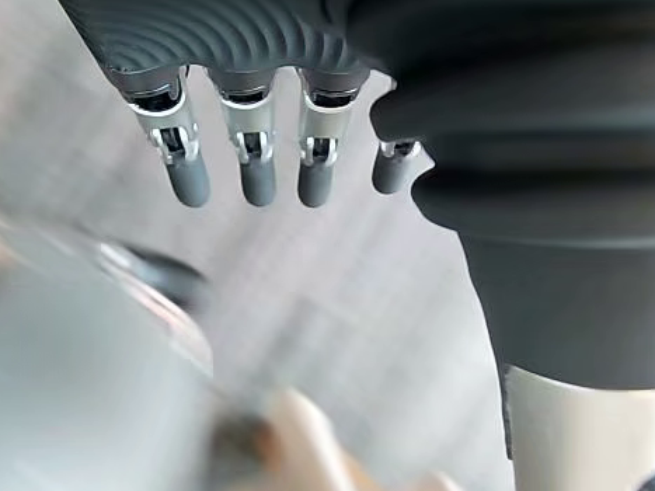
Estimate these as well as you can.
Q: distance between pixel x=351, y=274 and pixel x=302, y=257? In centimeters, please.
7
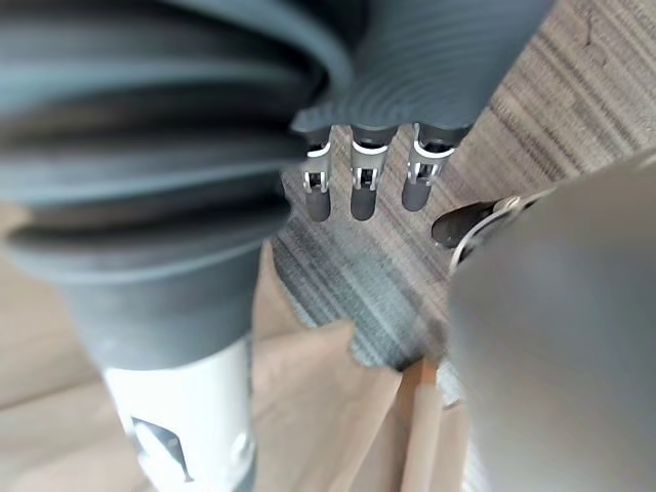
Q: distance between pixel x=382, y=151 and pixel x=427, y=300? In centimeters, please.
47
